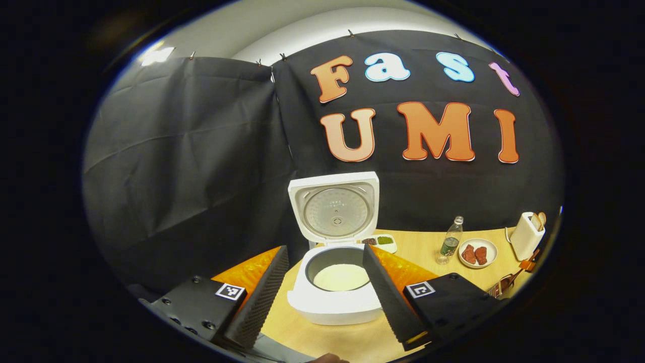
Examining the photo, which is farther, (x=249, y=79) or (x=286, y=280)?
(x=249, y=79)

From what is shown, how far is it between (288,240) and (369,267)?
1.03 meters

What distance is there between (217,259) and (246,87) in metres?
1.16

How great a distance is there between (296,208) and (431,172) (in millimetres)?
619

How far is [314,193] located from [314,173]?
69.4 cm

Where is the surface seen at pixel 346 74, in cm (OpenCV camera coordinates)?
(13.0, -68.3, 69.2)

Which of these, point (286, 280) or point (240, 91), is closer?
point (286, 280)

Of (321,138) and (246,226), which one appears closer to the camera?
(246,226)

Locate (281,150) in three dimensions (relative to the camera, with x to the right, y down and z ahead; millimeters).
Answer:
(-277, -253, 1045)

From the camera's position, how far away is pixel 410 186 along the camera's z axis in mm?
702

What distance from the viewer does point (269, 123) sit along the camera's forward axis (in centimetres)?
95.8

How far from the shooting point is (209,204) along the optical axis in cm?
60.1

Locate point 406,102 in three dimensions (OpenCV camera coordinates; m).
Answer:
(0.380, -0.420, 0.574)

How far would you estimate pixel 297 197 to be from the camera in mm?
427

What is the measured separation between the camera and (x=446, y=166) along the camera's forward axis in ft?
1.88

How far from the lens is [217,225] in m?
0.63

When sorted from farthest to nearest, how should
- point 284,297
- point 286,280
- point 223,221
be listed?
point 223,221 → point 286,280 → point 284,297

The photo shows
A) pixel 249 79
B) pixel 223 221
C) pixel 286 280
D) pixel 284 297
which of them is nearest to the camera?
pixel 284 297

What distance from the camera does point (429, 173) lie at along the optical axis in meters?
0.63

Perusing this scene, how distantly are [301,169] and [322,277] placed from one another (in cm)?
85.7

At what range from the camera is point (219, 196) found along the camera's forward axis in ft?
2.14

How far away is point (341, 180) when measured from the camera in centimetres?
39.4

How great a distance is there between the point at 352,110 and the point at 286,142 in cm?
54.8
